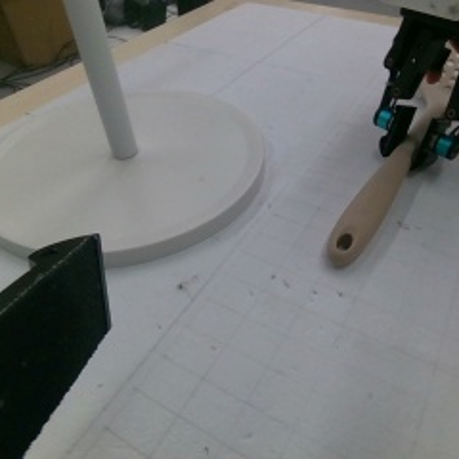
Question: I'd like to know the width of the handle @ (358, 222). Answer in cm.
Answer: Approx. 1.9 centimeters.

